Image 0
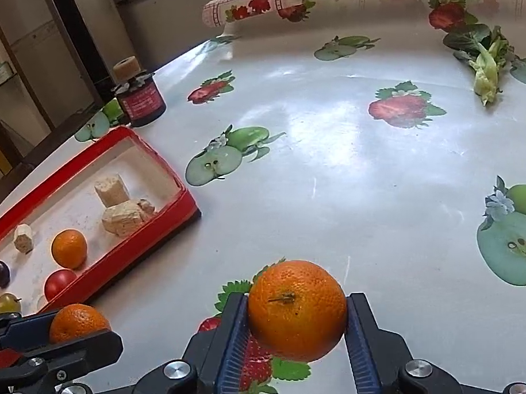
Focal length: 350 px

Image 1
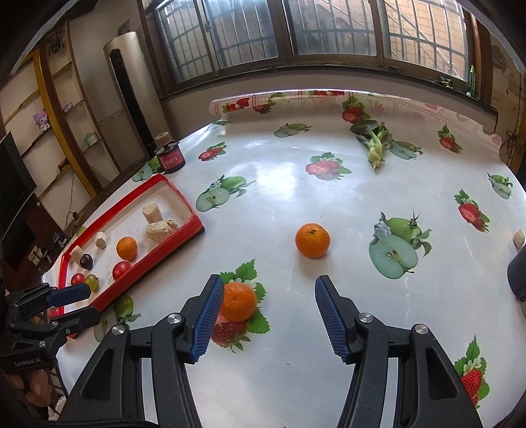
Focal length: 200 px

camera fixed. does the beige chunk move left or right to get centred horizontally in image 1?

Right.

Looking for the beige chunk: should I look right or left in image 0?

Left.

